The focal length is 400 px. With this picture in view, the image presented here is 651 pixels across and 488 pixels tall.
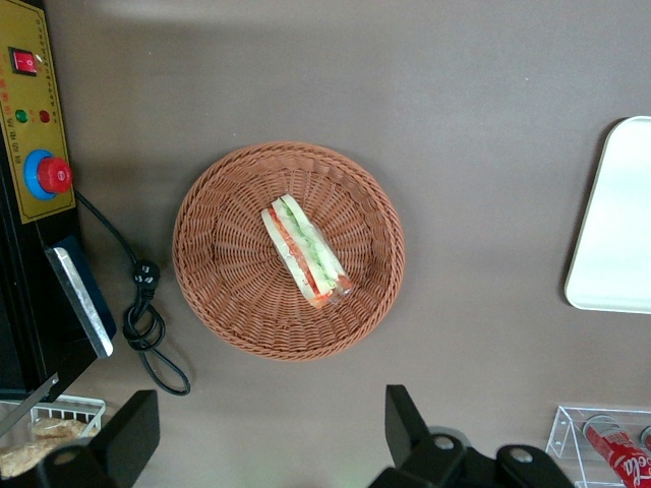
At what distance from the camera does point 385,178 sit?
518 millimetres

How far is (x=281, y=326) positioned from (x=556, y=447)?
1.642ft

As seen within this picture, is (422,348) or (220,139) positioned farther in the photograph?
(422,348)

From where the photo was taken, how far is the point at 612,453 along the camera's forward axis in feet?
1.90

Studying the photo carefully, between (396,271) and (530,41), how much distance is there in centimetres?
31.9

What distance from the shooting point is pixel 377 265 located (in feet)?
1.72

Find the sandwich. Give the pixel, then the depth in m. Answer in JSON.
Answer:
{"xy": [306, 253], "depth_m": 0.452}

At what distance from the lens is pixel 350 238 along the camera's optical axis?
1.735 feet

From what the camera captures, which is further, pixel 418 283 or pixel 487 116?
pixel 418 283

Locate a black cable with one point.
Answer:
[143, 325]

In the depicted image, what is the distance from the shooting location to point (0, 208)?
39.9cm

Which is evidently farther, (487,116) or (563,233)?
(563,233)

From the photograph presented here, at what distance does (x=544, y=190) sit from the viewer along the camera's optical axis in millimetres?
520

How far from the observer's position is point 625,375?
0.60 meters

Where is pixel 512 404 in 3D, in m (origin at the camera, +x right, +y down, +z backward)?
(0.293, 0.247, -0.625)

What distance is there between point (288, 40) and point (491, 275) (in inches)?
16.17

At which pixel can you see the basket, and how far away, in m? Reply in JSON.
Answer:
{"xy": [219, 295], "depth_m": 0.547}

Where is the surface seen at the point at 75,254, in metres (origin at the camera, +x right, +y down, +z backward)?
(-0.320, 0.007, -0.498)

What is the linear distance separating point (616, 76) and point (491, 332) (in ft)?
1.21

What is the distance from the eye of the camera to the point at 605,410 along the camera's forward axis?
24.60 inches
